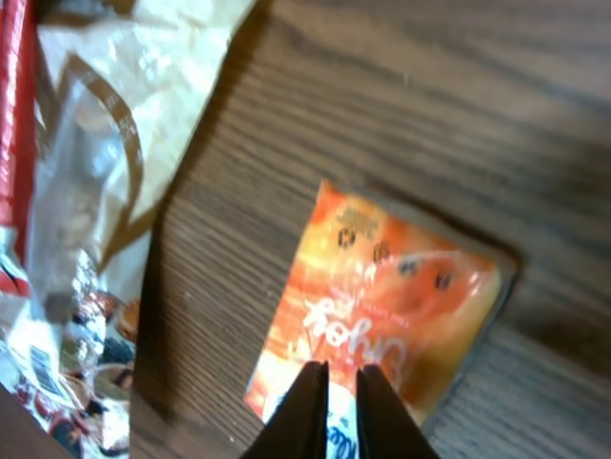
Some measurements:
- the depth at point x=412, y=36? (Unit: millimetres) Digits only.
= 121
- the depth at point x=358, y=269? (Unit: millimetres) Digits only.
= 103
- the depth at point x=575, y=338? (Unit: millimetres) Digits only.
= 101
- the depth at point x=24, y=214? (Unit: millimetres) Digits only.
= 183
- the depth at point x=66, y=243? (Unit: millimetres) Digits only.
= 168
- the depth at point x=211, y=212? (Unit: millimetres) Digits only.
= 171
